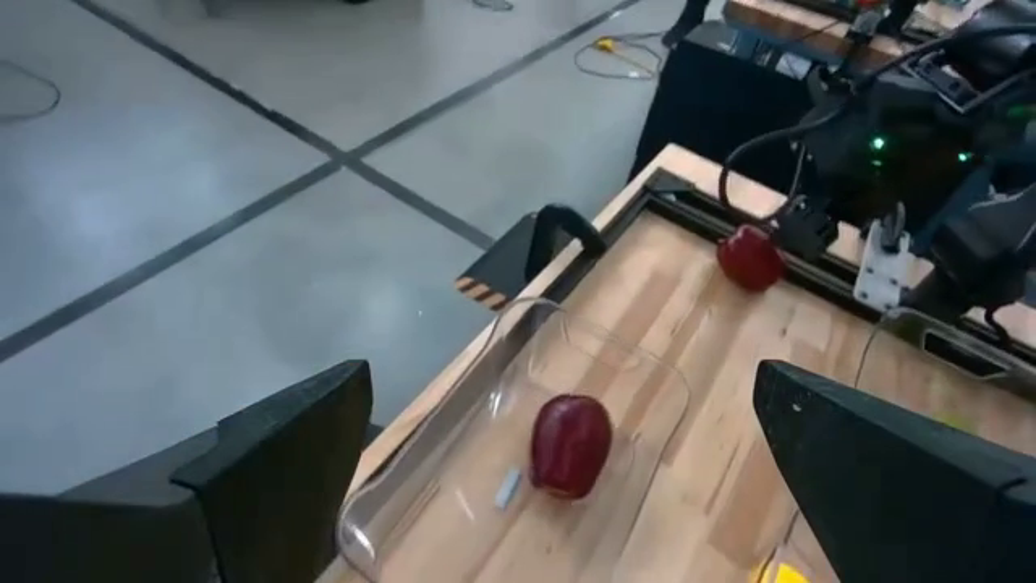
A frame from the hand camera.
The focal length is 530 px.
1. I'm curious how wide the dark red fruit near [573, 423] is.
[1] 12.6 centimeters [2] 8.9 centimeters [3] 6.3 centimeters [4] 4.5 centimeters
3
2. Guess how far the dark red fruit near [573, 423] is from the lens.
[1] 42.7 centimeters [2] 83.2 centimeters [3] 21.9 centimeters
1
